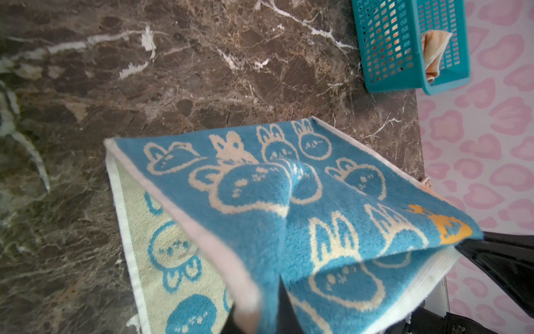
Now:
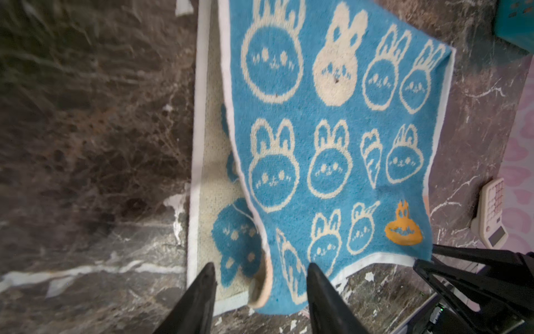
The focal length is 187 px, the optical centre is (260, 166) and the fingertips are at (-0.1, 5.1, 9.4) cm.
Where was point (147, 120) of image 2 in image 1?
[105, 276]
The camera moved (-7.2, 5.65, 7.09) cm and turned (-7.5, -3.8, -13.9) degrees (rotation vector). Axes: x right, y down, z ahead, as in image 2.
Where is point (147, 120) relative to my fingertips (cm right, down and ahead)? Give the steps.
Match in image 1: (105, 276)
Lens distortion: small, but non-square pixels can throw off triangulation
Depth by eye ≈ 10.5 cm
Right of the camera ≈ -6.3 cm
Down from the camera ≈ -2.4 cm
Offset = (right, down, depth) - fingertips = (-6.3, -2.4, 10.5) - (-0.1, 5.1, 9.4) = (-6.2, -7.5, 1.1) cm
Between the fingers? no
